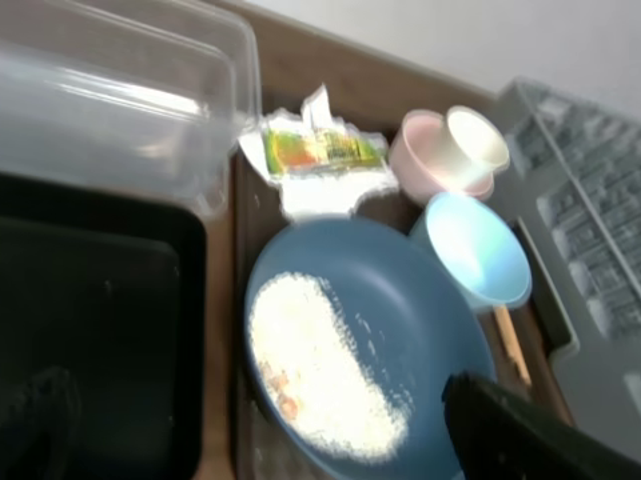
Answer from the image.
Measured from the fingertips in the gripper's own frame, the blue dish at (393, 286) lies 0.113m to the right, 0.126m down and 0.246m forward.
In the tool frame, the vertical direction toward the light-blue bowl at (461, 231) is down.
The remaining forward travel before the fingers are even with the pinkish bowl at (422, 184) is 0.356m.
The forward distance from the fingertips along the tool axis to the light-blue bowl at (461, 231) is 0.337m.
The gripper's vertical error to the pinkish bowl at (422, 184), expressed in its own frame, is 0.072m down.
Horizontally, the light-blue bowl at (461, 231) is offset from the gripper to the right.
